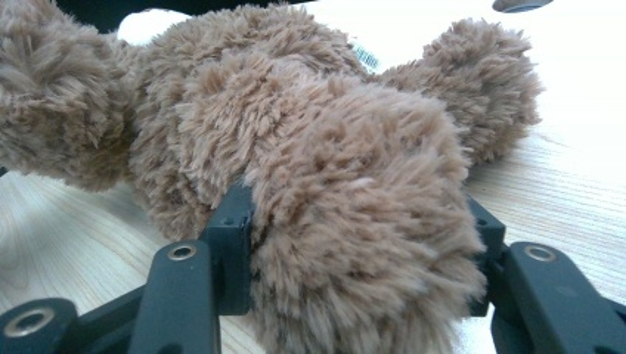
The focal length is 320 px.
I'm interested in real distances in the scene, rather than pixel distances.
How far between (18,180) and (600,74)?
0.631 metres

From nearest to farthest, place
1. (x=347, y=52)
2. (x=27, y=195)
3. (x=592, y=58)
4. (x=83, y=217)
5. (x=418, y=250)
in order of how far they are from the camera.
(x=418, y=250), (x=347, y=52), (x=592, y=58), (x=83, y=217), (x=27, y=195)

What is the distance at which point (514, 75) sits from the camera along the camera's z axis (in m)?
0.138

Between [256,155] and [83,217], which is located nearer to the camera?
[256,155]

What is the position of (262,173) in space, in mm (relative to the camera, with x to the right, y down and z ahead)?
(-13, -1, 80)

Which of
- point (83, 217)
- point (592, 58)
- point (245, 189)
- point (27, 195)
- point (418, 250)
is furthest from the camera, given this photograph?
point (27, 195)

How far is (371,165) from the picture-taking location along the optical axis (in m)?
0.073

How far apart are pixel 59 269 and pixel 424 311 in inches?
11.91

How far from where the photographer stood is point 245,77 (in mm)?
103

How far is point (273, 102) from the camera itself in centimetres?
9.3

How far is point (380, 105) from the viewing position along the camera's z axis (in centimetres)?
8.1

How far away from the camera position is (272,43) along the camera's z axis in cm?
13.1

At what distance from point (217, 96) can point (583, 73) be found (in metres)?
0.229

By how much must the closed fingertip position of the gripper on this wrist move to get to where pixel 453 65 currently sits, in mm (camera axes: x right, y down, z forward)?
(53, -55, 28)

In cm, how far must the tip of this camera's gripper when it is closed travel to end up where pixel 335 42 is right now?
7.2

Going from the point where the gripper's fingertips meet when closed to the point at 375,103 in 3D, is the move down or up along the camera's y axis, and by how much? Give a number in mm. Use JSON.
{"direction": "up", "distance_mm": 25}

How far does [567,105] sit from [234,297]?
218 mm

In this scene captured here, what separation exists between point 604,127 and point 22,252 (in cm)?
45.6

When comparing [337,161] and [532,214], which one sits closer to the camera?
[337,161]

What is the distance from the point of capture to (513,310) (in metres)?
0.066

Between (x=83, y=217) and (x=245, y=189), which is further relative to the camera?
(x=83, y=217)

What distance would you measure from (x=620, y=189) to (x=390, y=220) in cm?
15.0

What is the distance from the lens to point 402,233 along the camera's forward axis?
6.7 centimetres

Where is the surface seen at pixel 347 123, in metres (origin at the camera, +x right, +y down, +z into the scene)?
(0.009, -0.013, 0.079)

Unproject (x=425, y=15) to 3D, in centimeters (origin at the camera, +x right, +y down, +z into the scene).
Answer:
(11.9, -16.9, 33.4)

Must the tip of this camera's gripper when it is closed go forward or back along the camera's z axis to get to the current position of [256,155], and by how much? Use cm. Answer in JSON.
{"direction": "back", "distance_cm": 2.5}

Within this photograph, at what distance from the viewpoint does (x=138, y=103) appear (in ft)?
0.473
